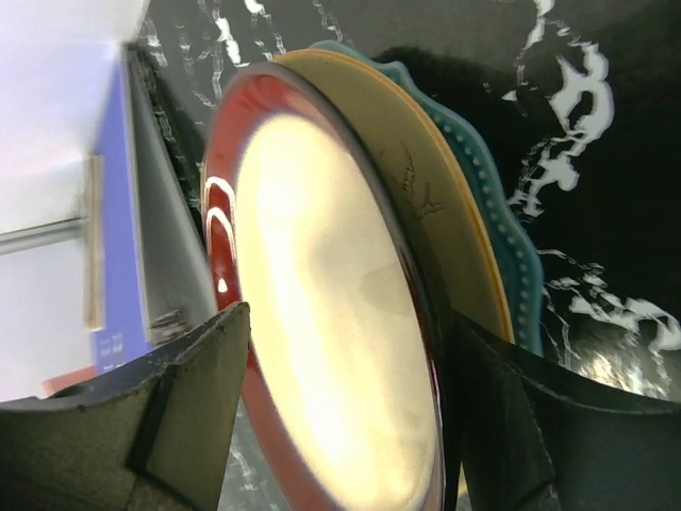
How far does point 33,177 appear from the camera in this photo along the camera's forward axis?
537mm

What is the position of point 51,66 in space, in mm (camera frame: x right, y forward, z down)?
(-244, 343, -161)

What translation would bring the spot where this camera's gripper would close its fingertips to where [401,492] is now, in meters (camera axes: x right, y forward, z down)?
(0.026, 0.024, 0.078)

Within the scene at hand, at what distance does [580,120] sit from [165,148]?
32.0cm

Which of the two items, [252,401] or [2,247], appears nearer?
[252,401]

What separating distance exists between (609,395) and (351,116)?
0.098 meters

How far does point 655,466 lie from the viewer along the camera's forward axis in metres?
0.048

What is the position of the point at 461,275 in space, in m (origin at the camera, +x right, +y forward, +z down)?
(0.033, 0.118, 0.004)

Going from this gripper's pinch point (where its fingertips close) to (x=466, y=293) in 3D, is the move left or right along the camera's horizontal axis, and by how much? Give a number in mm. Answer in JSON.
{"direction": "right", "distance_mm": 36}

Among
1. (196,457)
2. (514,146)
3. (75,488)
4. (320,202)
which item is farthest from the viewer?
(320,202)

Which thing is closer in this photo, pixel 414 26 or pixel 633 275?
pixel 633 275

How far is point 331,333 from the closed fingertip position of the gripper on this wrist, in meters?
0.059

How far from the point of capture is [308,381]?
0.740 ft

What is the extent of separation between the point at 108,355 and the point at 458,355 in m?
0.453

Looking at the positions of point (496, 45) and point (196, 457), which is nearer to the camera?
point (196, 457)

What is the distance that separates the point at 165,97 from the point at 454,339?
313 millimetres

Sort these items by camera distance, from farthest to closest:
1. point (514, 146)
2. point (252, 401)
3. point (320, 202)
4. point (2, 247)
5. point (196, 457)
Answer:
point (2, 247)
point (252, 401)
point (320, 202)
point (514, 146)
point (196, 457)

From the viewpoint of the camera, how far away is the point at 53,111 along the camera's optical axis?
40.8cm

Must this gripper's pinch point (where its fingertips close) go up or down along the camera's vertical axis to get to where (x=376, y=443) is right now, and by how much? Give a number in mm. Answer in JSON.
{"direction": "down", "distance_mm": 64}

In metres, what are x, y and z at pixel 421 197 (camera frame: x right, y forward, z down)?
(0.022, 0.120, -0.018)

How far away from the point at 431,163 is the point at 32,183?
0.630 meters

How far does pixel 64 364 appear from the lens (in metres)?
0.738

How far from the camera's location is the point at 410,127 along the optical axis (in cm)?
12.1

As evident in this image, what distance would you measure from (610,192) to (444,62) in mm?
73

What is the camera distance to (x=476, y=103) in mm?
147

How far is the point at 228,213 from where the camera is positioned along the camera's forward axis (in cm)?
23.7

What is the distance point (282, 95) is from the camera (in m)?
0.163
